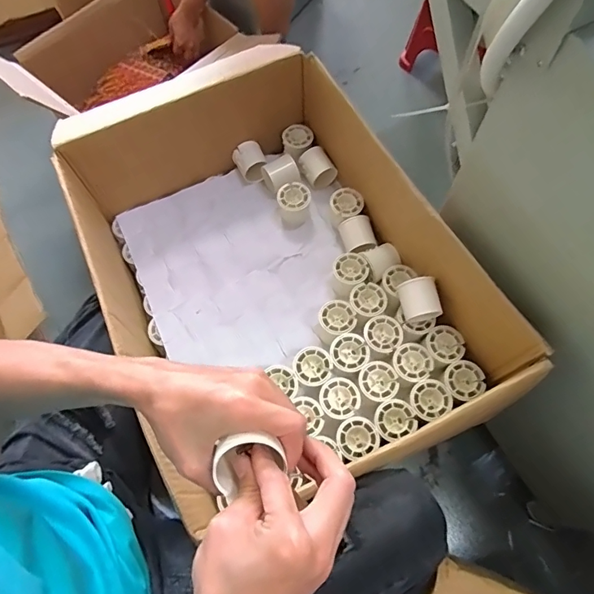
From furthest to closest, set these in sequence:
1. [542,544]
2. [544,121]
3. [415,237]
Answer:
[542,544] > [415,237] > [544,121]

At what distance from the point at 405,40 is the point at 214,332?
1.13 metres

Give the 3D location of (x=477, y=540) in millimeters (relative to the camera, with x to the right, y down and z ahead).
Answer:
(327, 441, 789)

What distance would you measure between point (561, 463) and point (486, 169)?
44.1 cm

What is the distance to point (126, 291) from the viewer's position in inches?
28.24

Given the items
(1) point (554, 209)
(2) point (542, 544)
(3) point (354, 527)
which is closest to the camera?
(3) point (354, 527)

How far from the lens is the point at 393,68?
129.8cm

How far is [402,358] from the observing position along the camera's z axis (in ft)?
2.02

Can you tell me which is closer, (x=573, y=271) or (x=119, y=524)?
(x=119, y=524)

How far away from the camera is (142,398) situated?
12.54 inches

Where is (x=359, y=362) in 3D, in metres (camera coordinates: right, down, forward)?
(0.088, 0.093, 0.615)

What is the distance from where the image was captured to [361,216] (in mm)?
715

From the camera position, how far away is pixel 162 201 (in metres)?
0.79

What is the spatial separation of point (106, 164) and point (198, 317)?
0.930ft

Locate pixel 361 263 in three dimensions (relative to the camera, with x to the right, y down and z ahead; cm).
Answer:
(10.1, -5.2, 67.9)

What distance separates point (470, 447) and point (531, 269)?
1.266 ft

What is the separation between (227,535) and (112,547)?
0.818 ft

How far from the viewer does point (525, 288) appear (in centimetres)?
64.3

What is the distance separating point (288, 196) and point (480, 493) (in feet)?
2.12

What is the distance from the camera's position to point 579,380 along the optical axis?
2.040 feet

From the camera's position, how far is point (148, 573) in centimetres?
45.7

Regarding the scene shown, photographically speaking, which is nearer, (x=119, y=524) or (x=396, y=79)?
(x=119, y=524)

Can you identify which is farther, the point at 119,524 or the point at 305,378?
the point at 305,378
